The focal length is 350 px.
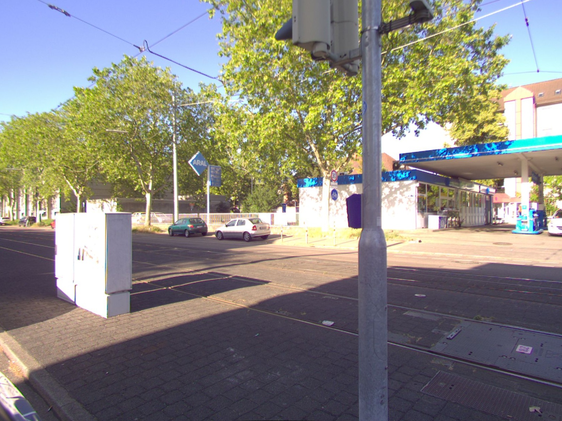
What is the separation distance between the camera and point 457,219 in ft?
87.9

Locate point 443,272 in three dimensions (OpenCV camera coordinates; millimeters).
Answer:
(3702, 1389, 8042)

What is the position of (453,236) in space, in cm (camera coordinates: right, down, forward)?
(922, 139, 1883)

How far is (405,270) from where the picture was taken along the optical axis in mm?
8477

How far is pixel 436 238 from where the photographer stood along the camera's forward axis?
61.3 feet

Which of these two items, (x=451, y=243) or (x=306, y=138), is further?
(x=306, y=138)

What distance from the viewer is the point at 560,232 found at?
18.8 m

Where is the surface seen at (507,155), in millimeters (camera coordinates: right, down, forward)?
(13273, -3138, 20678)

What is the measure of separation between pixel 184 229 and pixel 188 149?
910 cm

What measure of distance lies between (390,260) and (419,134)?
12.5 meters

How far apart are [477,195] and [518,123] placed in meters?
21.8

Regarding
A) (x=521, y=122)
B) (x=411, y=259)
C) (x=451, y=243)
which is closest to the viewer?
(x=411, y=259)

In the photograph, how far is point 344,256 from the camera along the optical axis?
12.2 metres

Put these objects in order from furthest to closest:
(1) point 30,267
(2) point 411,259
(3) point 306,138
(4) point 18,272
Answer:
(3) point 306,138, (2) point 411,259, (1) point 30,267, (4) point 18,272

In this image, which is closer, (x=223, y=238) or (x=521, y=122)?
(x=223, y=238)

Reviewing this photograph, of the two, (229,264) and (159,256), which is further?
(159,256)

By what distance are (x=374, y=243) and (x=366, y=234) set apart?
1880 millimetres

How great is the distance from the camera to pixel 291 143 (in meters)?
23.7

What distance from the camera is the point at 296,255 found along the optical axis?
39.1 feet

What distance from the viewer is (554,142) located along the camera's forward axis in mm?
18006

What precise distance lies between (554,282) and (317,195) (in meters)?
21.4

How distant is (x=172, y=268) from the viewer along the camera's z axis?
9078mm

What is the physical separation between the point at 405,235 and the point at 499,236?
4.78m
